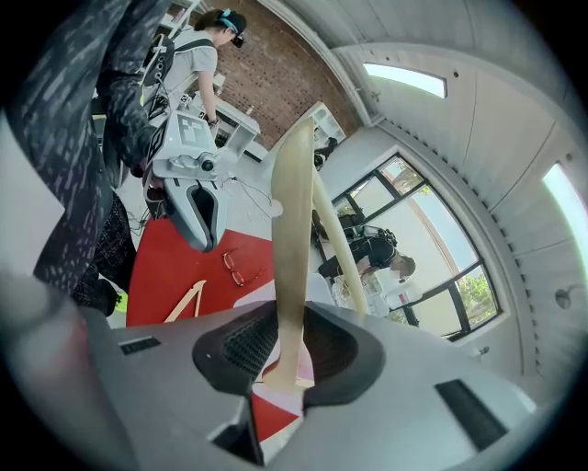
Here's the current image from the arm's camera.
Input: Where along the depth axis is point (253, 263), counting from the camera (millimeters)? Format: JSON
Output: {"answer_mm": 601}
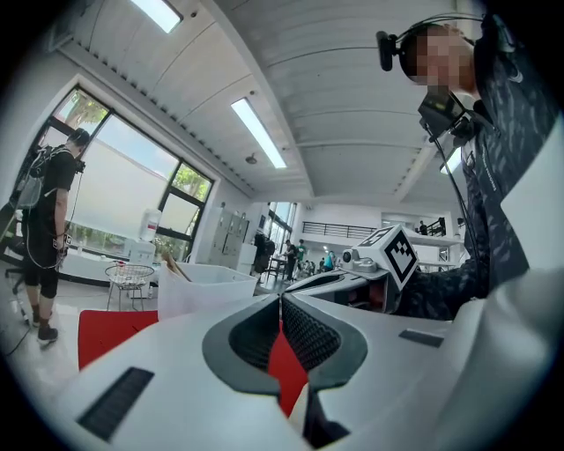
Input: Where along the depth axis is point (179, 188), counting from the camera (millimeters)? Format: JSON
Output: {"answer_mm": 2463}
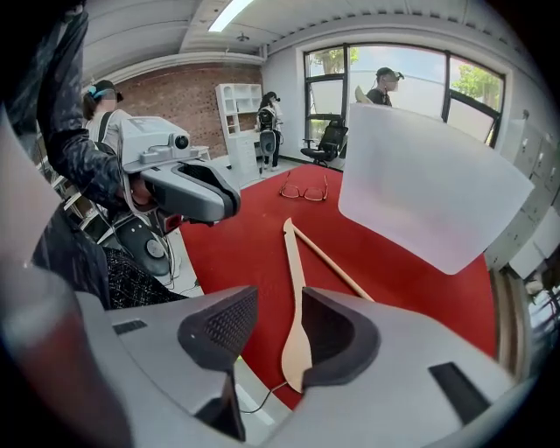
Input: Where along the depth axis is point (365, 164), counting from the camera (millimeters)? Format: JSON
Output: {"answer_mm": 202}
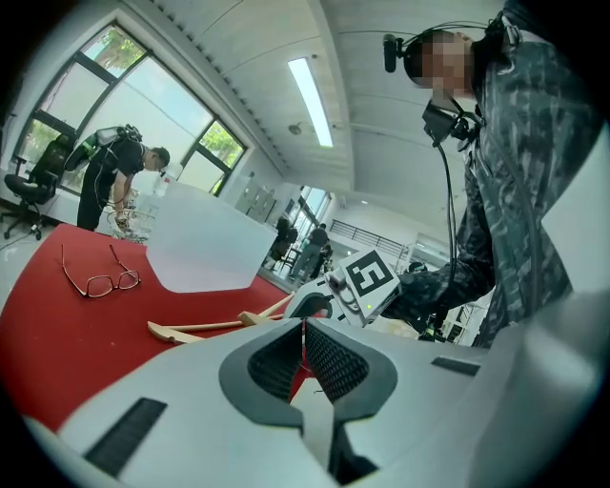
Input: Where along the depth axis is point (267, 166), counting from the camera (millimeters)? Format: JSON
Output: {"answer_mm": 3250}
